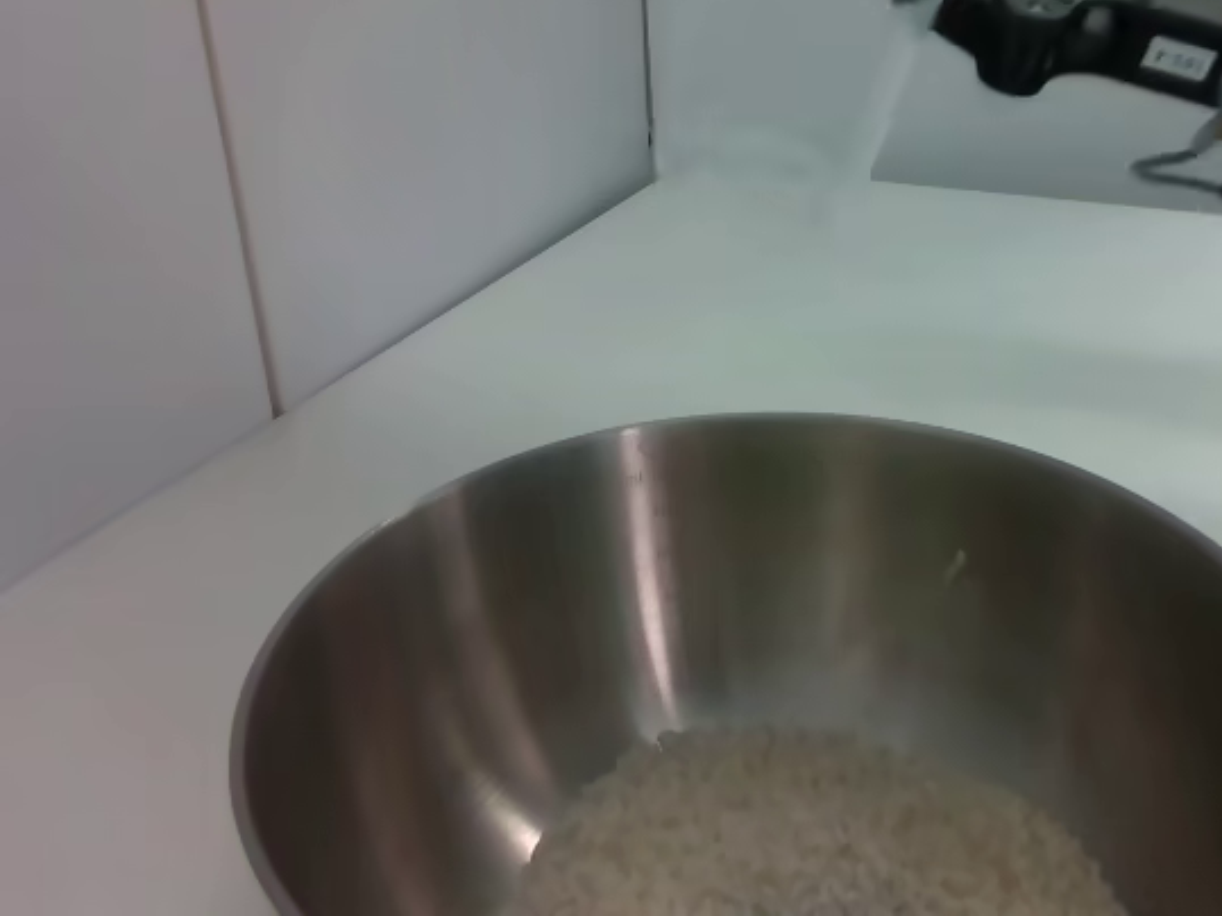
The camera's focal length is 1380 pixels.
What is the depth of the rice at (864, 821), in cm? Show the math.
Physical size ≈ 12.7 cm
Endpoints: (561, 821), (1055, 821)
Apparent size = 1055 - 561 = 494 px
Distance = focal length · physical size / apparent size = 1380 · 12.7 / 494 = 35.5 cm
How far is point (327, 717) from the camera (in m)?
0.305
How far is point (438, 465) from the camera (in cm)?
55.3
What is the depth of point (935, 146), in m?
0.873
